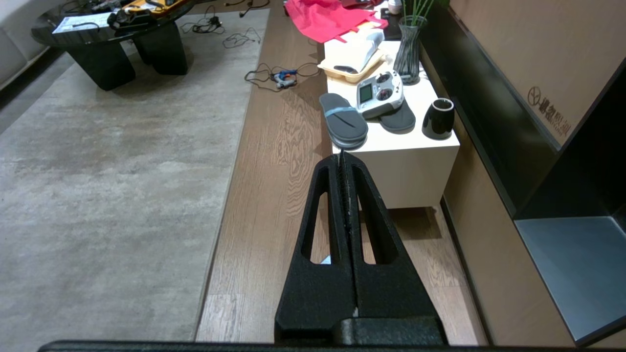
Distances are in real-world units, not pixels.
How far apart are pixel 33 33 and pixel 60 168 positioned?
2.605 feet

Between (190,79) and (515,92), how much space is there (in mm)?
1876

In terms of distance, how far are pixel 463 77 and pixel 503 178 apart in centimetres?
40.4

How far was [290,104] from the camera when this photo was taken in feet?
5.931

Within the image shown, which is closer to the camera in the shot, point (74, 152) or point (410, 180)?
point (410, 180)

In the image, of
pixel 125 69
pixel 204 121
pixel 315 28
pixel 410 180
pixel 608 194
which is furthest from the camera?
pixel 125 69

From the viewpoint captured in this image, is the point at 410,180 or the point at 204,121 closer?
the point at 410,180

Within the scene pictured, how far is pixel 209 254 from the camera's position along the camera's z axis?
1.181 m

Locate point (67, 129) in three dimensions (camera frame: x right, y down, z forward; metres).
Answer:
(-1.394, -0.244, 1.782)

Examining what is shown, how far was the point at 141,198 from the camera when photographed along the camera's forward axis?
4.589ft

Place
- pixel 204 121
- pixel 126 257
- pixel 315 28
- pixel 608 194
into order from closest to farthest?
pixel 608 194 → pixel 126 257 → pixel 315 28 → pixel 204 121

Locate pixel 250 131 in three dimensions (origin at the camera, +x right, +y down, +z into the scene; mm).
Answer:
(-327, -219, 1670)

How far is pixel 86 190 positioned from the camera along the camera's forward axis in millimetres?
1450

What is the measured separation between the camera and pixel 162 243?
4.038 feet

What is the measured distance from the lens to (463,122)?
99.3 centimetres

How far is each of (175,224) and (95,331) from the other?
0.441m

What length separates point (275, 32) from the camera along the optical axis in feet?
8.207

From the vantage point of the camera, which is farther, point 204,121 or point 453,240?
point 204,121

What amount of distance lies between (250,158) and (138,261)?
0.647 m

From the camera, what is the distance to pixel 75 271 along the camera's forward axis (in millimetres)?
1172

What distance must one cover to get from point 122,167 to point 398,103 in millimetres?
1336

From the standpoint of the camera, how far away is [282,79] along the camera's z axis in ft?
6.481

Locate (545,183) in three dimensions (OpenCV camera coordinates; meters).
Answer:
(0.527, 0.025, 0.699)
